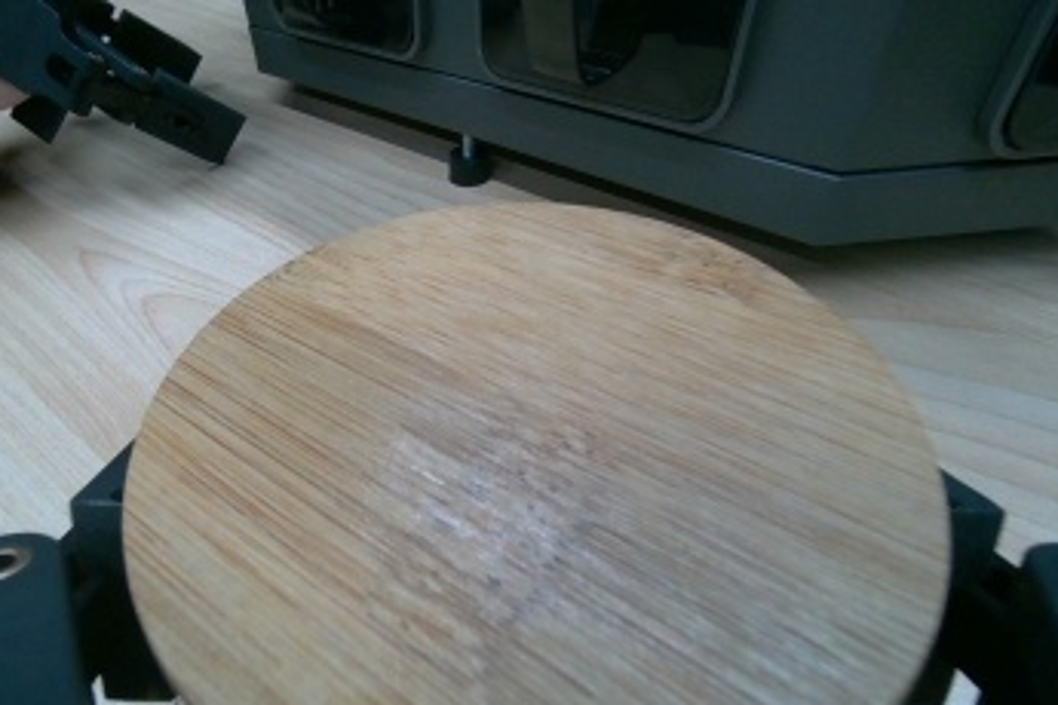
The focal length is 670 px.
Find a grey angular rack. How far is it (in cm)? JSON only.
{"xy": [783, 139], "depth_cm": 16.9}
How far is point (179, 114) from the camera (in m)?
0.258
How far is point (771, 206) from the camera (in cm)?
18.0
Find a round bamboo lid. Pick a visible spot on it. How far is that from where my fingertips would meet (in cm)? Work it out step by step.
Where the fingertips would meet: pixel (490, 406), depth ≈ 11.2 cm
Round bamboo lid: pixel (541, 461), depth ≈ 6.7 cm
Ahead = object depth − fingertip depth = 6.7 − 11.2 = -4.5 cm
Right of the fingertips ≈ 0.2 cm
Down from the fingertips ≈ 0.3 cm
Distance = √(ahead² + right² + down²) = √((-4.5)² + 0.2² + 0.3²) = 4.5 cm
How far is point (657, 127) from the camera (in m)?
0.191
